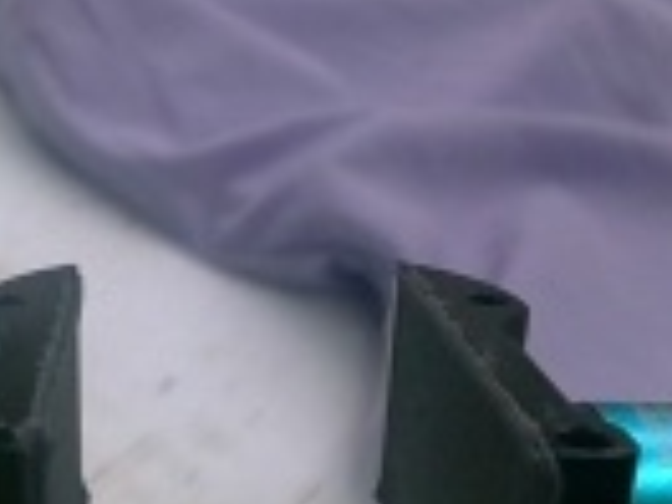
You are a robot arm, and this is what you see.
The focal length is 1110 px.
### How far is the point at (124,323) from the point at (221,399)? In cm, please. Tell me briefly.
Close to 2.5 cm.

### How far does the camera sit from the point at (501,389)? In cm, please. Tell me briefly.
It's 9.0 cm away.

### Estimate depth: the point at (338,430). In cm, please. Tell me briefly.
About 20.6 cm from the camera.

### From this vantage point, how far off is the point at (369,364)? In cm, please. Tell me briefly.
That's 22.2 cm.

